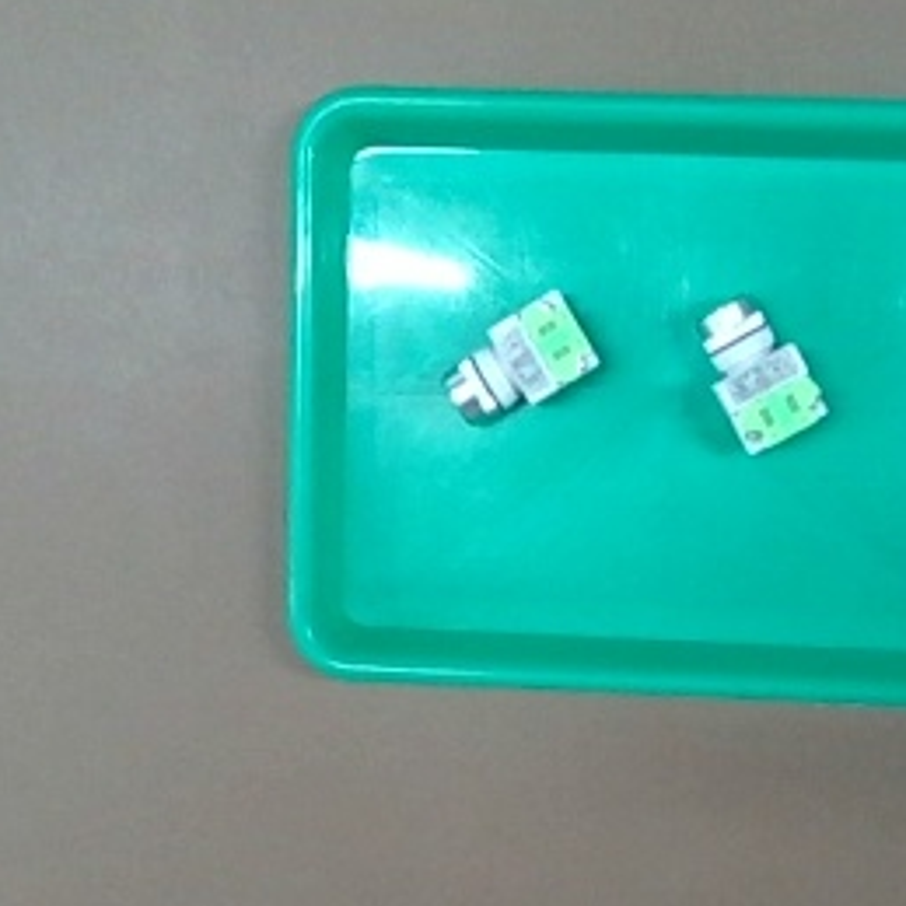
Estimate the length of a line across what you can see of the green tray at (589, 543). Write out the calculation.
Actual size ≈ 24.9 cm
Edge pixels: (687, 692), (701, 101)
Apparent size = √((701 − 687)² + (692 − 101)²) = 591 px
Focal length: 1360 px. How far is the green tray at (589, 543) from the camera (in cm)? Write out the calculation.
Depth = focal length × actual size ÷ apparent size = 1360 × 24.9 ÷ 591 = 57.3 cm
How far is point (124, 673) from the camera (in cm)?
63.3
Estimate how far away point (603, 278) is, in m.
0.589
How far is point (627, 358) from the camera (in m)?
0.595
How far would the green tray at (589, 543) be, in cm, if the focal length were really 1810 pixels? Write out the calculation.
Depth = focal length × actual size ÷ apparent size = 1810 × 24.9 ÷ 591 = 76.3 cm
